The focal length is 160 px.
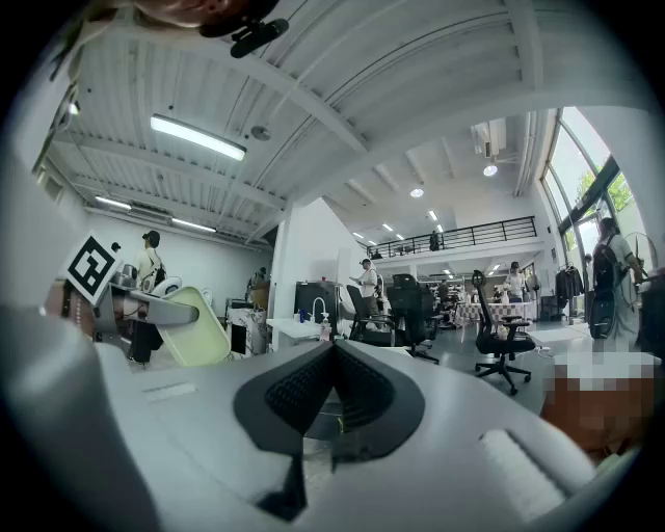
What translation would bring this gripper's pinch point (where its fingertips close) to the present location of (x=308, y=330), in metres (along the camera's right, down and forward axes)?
(-0.258, 0.626, 1.368)

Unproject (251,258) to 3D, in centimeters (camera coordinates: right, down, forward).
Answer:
(-277.6, -15.7, 489.2)

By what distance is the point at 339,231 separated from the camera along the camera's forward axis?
4.530 metres

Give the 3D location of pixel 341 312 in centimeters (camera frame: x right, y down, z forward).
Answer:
(10.1, 75.8, 233.6)

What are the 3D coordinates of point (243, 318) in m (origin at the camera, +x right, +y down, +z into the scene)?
(-1.312, 0.802, 2.002)

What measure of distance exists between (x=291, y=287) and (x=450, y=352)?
265.0cm

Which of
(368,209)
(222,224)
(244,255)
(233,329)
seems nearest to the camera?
(233,329)

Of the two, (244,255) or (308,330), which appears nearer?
(308,330)

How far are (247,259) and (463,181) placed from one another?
8688 mm

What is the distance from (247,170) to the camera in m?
2.028

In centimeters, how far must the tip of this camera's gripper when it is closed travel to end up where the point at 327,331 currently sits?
105.3

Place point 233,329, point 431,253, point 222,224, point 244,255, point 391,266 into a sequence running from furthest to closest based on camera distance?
point 391,266, point 431,253, point 244,255, point 222,224, point 233,329

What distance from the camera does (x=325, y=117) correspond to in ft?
3.705

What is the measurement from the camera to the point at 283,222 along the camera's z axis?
306.4 cm

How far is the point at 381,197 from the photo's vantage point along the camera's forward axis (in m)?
7.517

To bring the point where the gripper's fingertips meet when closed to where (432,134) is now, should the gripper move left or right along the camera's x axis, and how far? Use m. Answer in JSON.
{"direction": "right", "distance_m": 0.920}

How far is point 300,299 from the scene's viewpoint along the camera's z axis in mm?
2281

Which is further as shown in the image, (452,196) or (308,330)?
(452,196)

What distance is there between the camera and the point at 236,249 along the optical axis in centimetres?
459.1

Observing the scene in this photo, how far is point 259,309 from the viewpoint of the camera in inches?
92.78

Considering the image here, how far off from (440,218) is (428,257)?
5.939 ft

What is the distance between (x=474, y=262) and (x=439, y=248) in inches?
59.49

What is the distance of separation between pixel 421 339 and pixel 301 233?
237.9 cm

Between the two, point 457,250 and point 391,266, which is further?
point 391,266

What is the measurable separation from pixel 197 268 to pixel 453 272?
9306mm

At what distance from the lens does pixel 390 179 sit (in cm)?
613.7

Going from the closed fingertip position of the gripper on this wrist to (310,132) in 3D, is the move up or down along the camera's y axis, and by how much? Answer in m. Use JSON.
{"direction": "up", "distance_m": 1.508}
